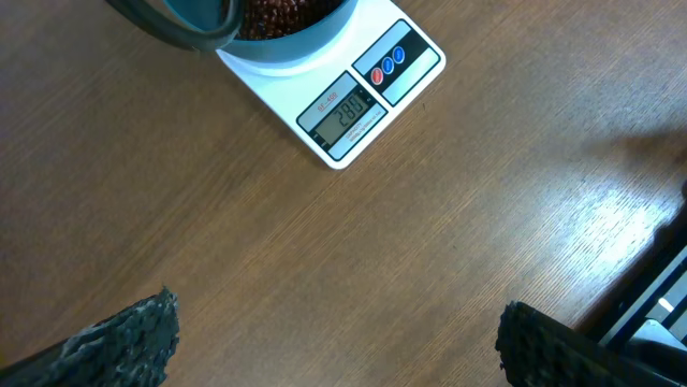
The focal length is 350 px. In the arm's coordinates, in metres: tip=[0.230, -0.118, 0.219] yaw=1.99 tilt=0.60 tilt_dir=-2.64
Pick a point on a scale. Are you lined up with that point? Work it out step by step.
Scale: at (339, 91)
Spot straight below the gripper: (356, 266)
Offset right in the image: about -0.015 m
Offset up in the image: about 0.160 m
Image right, in the arm's axes = (cos(yaw), sin(yaw)) = (cos(1.99), sin(1.99)) = (-0.407, 0.913)
Image up, in the arm's axes = (-sin(yaw), cos(yaw)) = (-0.913, -0.407)
Move = offset right * image right + offset up * image up = -0.015 * (-0.407, 0.913) + 0.160 * (-0.913, -0.407) = (-0.140, -0.079) m
Target = tip + move = (0.230, -0.118) + (-0.140, -0.079) = (0.090, -0.197) m
Length of the move = sqrt((-0.140)^2 + (-0.079)^2) = 0.161 m
Lined up (within 0.02 m)? 0.161 >= 0.02, so no
